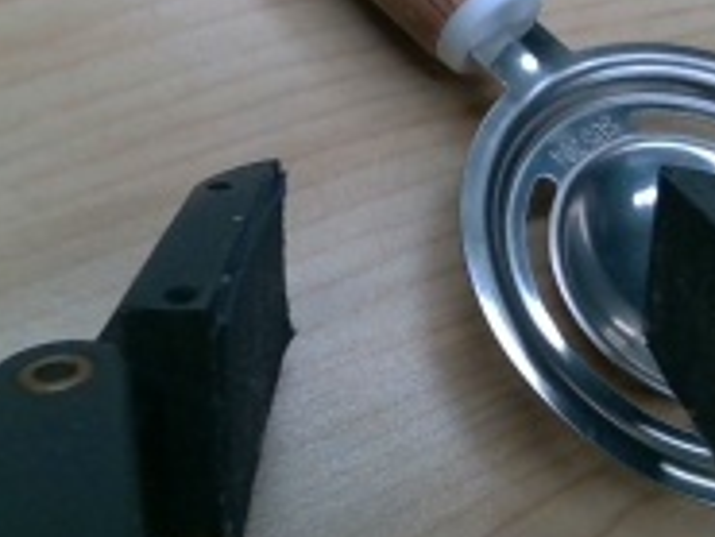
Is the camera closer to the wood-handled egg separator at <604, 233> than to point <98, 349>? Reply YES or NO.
NO.

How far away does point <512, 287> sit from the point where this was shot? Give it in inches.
4.3 in.

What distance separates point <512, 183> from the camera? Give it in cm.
11.8 cm.

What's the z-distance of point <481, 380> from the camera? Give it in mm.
115 mm.

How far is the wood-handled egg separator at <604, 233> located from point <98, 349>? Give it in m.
0.074 m.

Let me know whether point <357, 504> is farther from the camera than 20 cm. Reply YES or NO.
NO.

